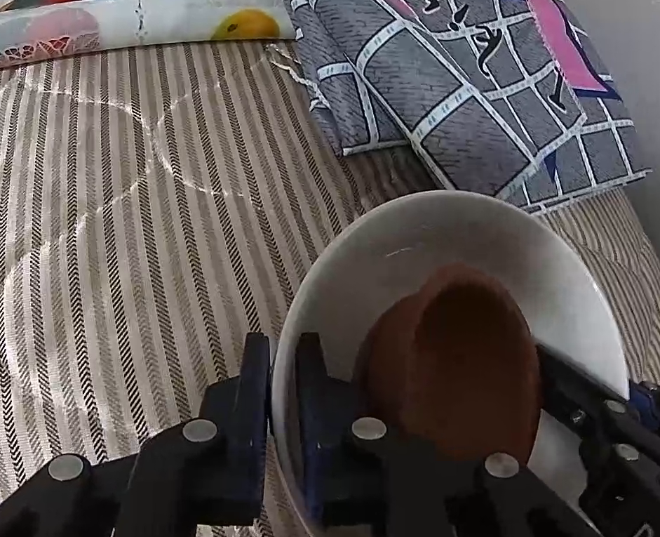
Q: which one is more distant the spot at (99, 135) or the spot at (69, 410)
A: the spot at (99, 135)
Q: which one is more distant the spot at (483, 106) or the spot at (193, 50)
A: the spot at (193, 50)
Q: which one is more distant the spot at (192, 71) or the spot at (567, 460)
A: the spot at (192, 71)
